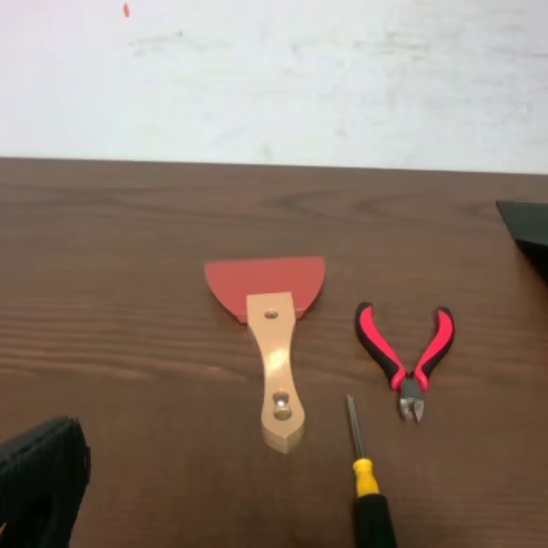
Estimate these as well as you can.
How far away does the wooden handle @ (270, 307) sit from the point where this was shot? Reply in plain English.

The camera is 36.4 centimeters from the wooden handle @ (270, 307).

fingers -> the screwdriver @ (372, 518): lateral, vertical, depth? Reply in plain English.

That's 1.9 centimeters right, 13.9 centimeters down and 9.2 centimeters forward.

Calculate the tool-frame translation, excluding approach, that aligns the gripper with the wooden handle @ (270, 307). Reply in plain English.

The sideways and vertical offset from the gripper's axis to the wooden handle @ (270, 307) is 4.6 centimeters left and 11.1 centimeters down.

